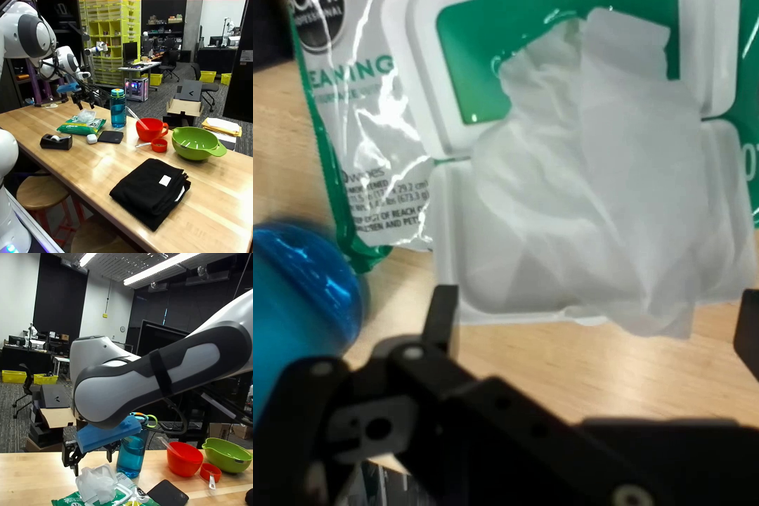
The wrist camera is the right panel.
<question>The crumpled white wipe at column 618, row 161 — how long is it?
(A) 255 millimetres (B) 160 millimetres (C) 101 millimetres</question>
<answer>C</answer>
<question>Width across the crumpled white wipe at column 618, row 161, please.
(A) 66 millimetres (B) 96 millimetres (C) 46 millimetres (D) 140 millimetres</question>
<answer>A</answer>
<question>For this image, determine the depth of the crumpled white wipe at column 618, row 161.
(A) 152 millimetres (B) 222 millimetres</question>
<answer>A</answer>
